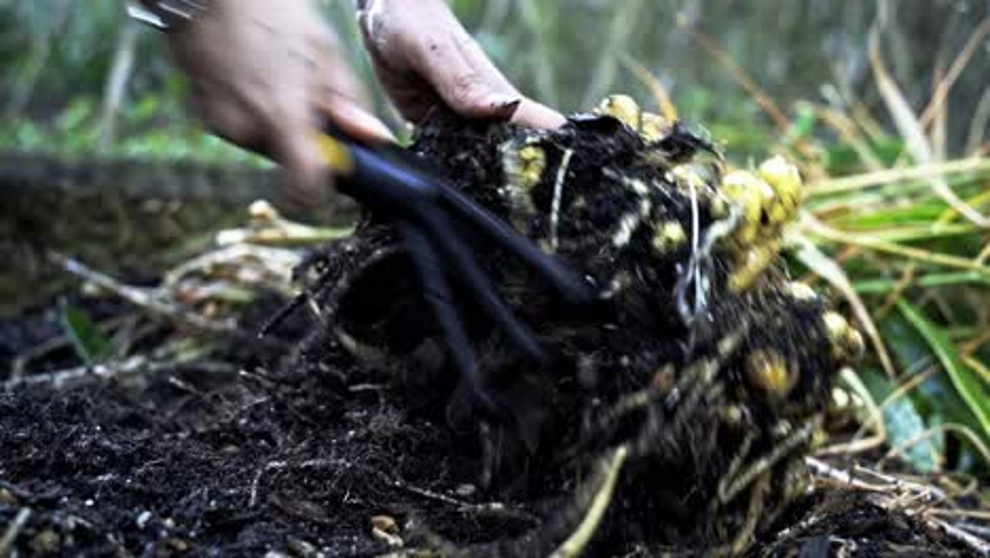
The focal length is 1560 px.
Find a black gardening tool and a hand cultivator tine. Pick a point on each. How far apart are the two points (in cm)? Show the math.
Black gardening tool: at (445, 244), depth ≈ 85.4 cm
Hand cultivator tine: at (445, 311), depth ≈ 85.2 cm
Offset across the image ≈ 3.7 cm
Depth offset = 85.4 − 85.2 = 0.2 cm
Distance = √(offset across the image² + depth offset²) = √(3.7² + 0.2²) = 3.7 cm
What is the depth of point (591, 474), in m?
0.827
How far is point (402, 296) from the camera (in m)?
0.927
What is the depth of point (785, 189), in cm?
88.9
